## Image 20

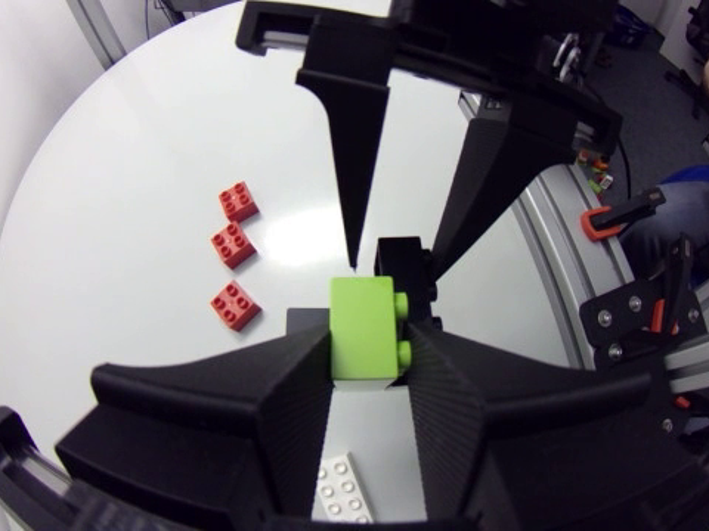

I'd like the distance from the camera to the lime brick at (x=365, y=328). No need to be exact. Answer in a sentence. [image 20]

Relative to the camera, the lime brick at (x=365, y=328) sits at a depth of 11 centimeters.

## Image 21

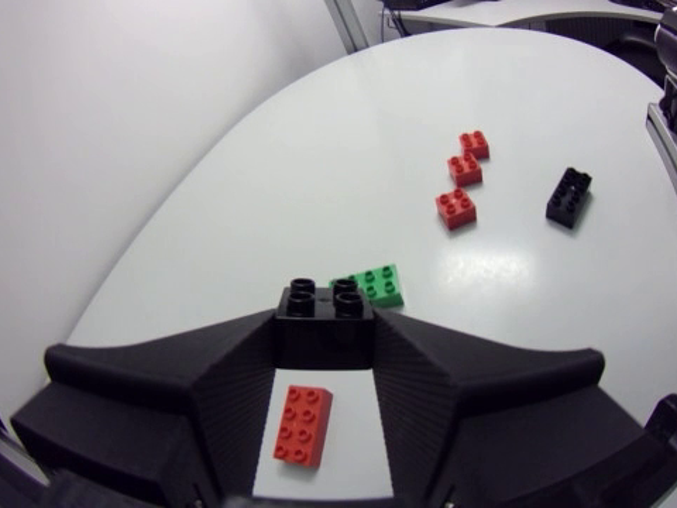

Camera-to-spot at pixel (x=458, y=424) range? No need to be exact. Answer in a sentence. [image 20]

The image puts the spot at pixel (x=458, y=424) at a depth of 6 centimeters.

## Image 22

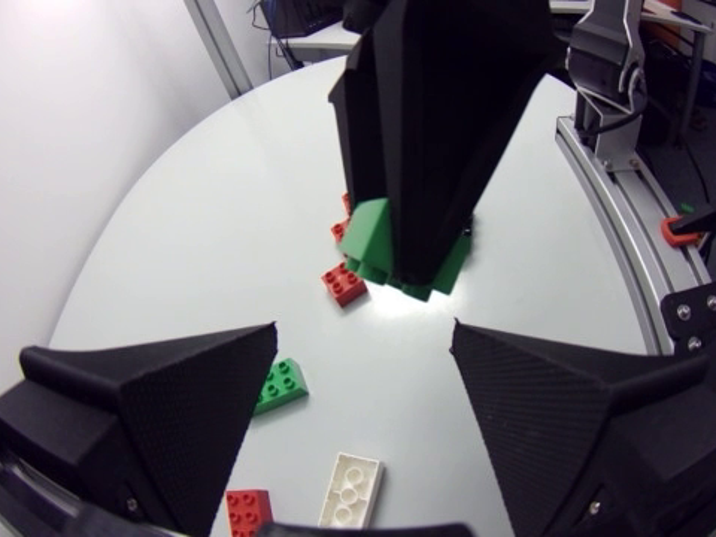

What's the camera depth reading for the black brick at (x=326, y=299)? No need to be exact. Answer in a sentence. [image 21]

As far as I can tell, the black brick at (x=326, y=299) is 11 centimeters from the camera.

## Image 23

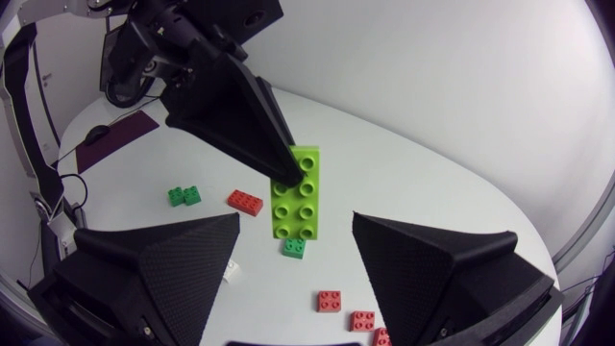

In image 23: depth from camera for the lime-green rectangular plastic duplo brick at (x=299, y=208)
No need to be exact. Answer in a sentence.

The camera is separated from the lime-green rectangular plastic duplo brick at (x=299, y=208) by 14 centimeters.

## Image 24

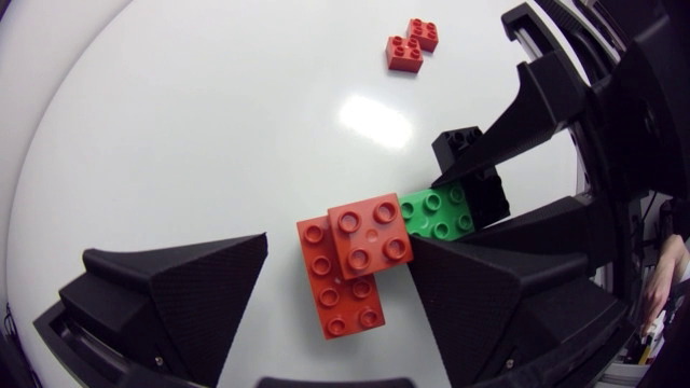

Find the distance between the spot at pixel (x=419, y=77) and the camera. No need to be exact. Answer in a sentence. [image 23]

In camera coordinates, the spot at pixel (x=419, y=77) has a depth of 58 centimeters.

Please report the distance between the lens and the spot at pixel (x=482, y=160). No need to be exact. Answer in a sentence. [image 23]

Seen from the camera, the spot at pixel (x=482, y=160) lies at a depth of 54 centimeters.

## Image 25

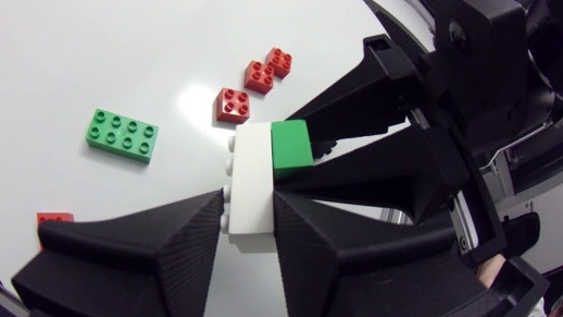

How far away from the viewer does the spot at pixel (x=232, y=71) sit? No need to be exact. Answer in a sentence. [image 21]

The depth at the spot at pixel (x=232, y=71) is 73 centimeters.

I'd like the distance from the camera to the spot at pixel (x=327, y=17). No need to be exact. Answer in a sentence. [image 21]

Seen from the camera, the spot at pixel (x=327, y=17) lies at a depth of 101 centimeters.

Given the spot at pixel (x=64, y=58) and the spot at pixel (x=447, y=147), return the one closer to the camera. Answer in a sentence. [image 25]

From the camera's viewpoint, the closer of the spot at pixel (x=64, y=58) and the spot at pixel (x=447, y=147) is the spot at pixel (x=447, y=147).

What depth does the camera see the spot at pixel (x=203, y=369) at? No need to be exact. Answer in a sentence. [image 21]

The spot at pixel (x=203, y=369) is at a depth of 5 centimeters.

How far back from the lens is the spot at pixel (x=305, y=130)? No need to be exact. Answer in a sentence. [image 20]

In camera coordinates, the spot at pixel (x=305, y=130) has a depth of 37 centimeters.

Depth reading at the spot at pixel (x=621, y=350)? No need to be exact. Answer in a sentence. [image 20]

The z-distance from the camera to the spot at pixel (x=621, y=350) is 19 centimeters.

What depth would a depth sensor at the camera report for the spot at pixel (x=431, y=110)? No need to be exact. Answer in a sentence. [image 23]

The spot at pixel (x=431, y=110) sits 60 centimeters from the camera.

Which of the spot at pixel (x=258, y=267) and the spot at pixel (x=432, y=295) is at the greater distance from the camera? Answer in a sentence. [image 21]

Of the spot at pixel (x=258, y=267) and the spot at pixel (x=432, y=295), the camera is farther from the spot at pixel (x=258, y=267).

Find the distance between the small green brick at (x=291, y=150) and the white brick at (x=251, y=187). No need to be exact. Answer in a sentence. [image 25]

The small green brick at (x=291, y=150) and the white brick at (x=251, y=187) sit about 3 centimeters from each other.

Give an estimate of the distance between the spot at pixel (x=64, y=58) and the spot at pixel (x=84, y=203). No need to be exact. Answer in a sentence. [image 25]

As the crow flies, the spot at pixel (x=64, y=58) to the spot at pixel (x=84, y=203) is 16 centimeters.

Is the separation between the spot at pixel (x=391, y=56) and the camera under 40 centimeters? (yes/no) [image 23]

no

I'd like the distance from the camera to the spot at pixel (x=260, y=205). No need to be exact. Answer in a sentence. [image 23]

The distance between the lens and the spot at pixel (x=260, y=205) is 41 centimeters.

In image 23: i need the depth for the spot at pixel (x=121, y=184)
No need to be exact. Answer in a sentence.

Measured from the camera, the spot at pixel (x=121, y=184) is 42 centimeters away.

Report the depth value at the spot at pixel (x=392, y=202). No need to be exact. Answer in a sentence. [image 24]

The camera is separated from the spot at pixel (x=392, y=202) by 10 centimeters.

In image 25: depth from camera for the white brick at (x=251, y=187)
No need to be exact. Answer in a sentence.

The white brick at (x=251, y=187) lies at roughly 12 centimeters from the camera.

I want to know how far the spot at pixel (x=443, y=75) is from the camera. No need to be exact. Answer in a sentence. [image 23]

The camera sees the spot at pixel (x=443, y=75) at a depth of 52 centimeters.

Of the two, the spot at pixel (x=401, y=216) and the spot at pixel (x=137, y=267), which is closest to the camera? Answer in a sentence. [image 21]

Of the spot at pixel (x=137, y=267) and the spot at pixel (x=401, y=216), the one nearer the lens is the spot at pixel (x=401, y=216).

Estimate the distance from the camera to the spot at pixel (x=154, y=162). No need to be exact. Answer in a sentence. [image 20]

The spot at pixel (x=154, y=162) has a depth from the camera of 38 centimeters.

